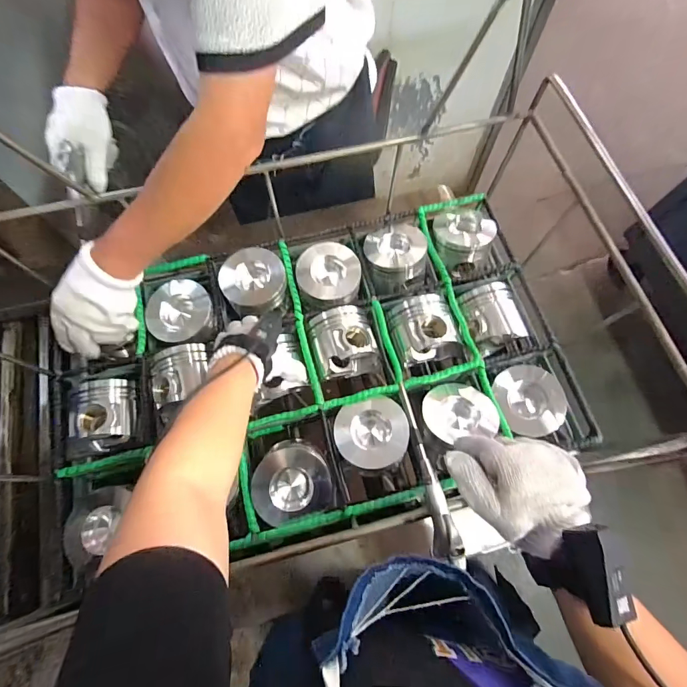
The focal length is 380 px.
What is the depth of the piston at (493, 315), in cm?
67.0
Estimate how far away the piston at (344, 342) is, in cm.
65.2
